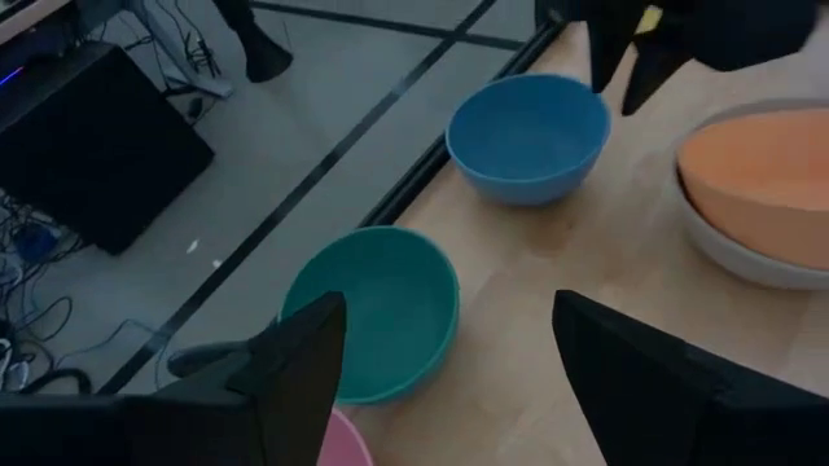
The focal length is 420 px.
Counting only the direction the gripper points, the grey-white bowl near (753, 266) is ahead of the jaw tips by 172 millimetres.
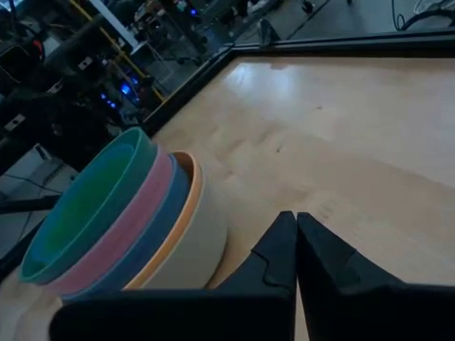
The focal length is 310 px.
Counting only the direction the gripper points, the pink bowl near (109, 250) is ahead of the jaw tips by 78 millimetres.
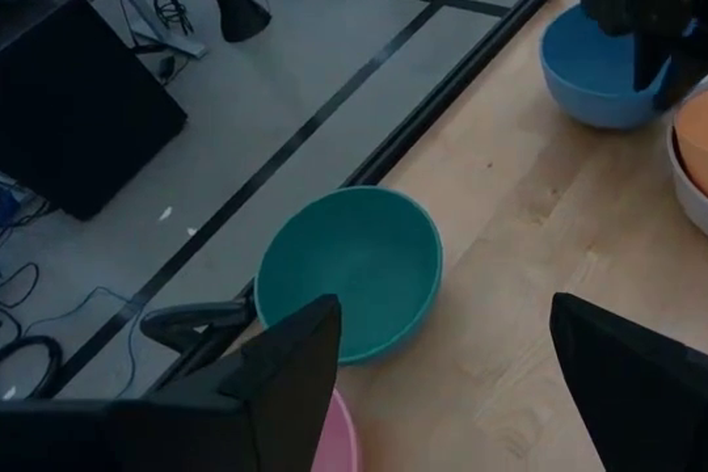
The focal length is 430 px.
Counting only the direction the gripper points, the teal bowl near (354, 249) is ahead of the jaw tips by 284 millimetres.
